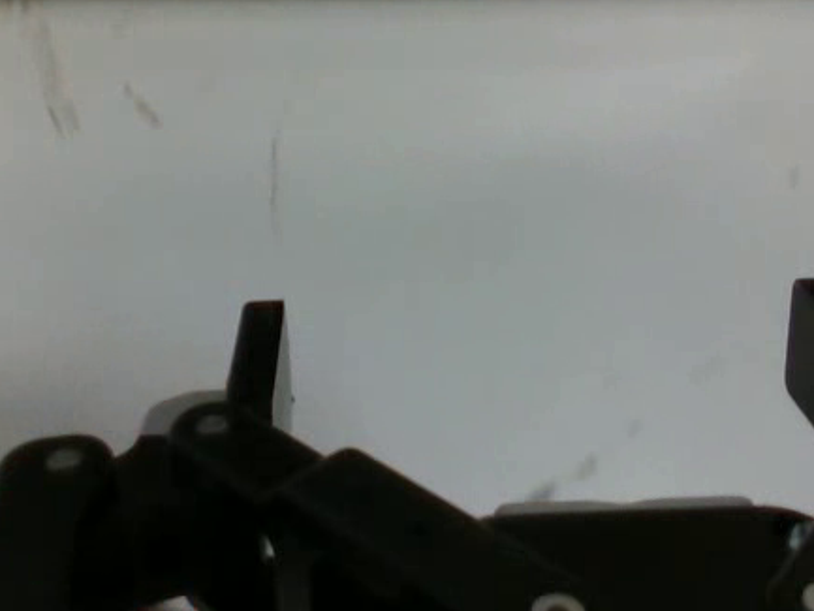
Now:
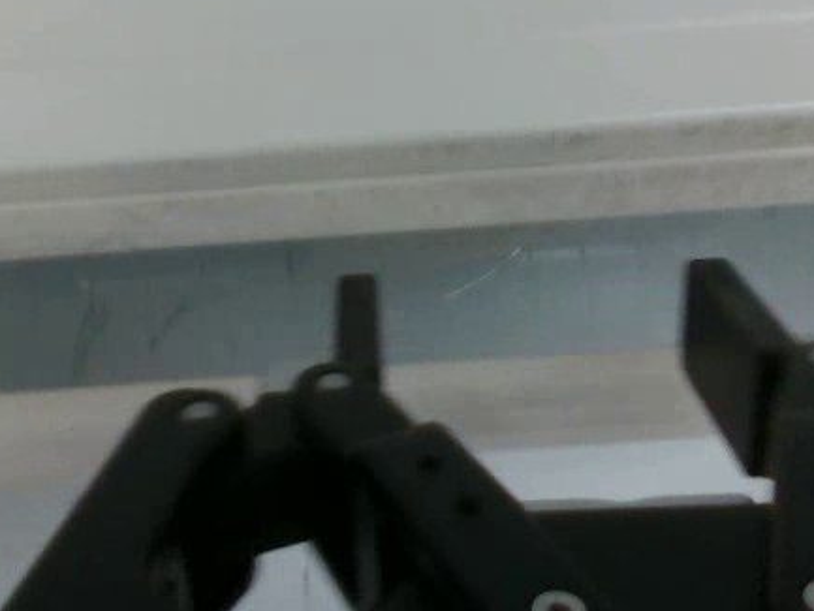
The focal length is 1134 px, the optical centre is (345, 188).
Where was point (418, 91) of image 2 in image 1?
out of view
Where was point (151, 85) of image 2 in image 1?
out of view
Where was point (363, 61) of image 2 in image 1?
out of view
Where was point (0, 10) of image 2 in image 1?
out of view
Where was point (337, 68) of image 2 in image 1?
out of view
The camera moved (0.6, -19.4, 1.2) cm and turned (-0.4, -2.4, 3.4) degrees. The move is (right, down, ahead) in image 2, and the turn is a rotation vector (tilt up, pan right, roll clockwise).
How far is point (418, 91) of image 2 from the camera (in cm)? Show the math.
Same point in image 1: out of view, so can't triangulate
Estimated depth ≈ 22.5 cm
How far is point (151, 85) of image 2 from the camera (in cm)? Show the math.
Same point in image 1: out of view, so can't triangulate
Estimated depth ≈ 22.7 cm
